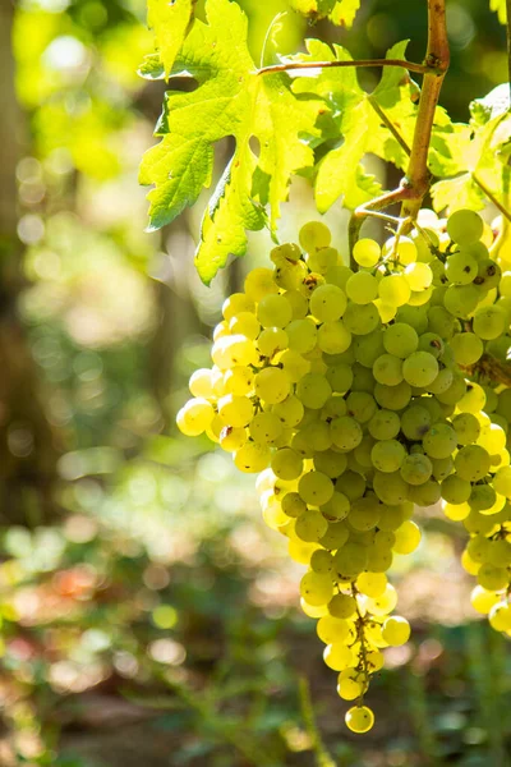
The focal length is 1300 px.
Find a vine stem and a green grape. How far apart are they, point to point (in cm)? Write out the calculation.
Vine stem: at (345, 64), depth ≈ 54.7 cm
Green grape: at (234, 352), depth ≈ 54.5 cm
Gap across the image ≈ 13.0 cm
Depth gap = 54.7 − 54.5 = 0.2 cm
Total distance = √(gap across the image² + depth gap²) = √(13.0² + 0.2²) = 13.0 cm
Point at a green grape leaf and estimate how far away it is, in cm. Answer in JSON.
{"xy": [358, 123], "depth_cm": 61.5}
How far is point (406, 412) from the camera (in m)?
0.53
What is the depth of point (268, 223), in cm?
59.1
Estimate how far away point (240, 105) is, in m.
0.58
